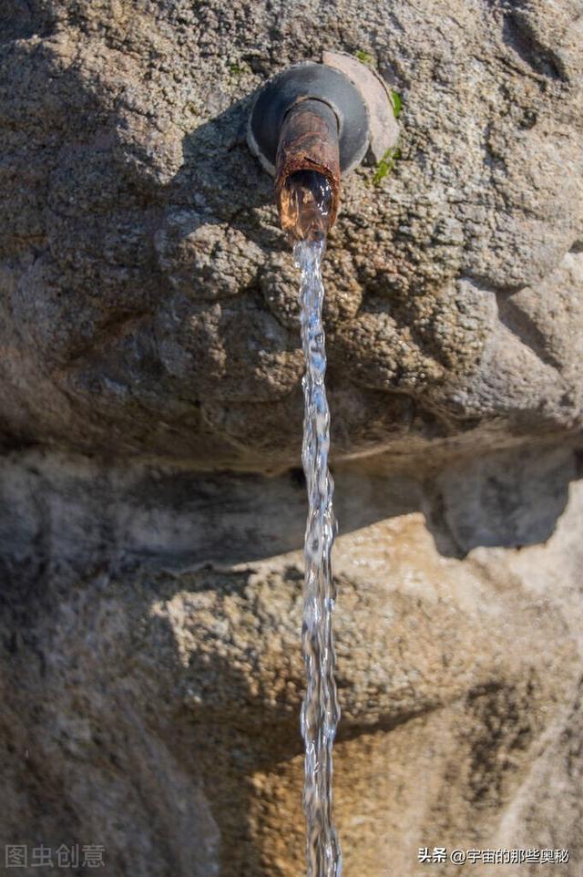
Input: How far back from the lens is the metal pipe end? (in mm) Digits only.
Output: 847
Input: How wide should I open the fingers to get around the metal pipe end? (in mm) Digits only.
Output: 27
